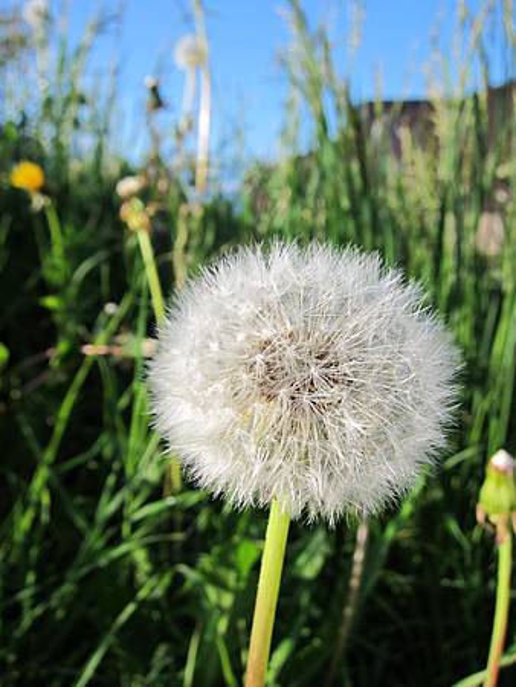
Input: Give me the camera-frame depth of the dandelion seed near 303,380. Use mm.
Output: around 170 mm
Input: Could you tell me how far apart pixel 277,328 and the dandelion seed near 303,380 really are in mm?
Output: around 9 mm
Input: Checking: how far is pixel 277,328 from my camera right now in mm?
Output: around 174 mm
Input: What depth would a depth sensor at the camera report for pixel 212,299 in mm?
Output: around 180 mm
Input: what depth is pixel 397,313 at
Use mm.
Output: around 176 mm
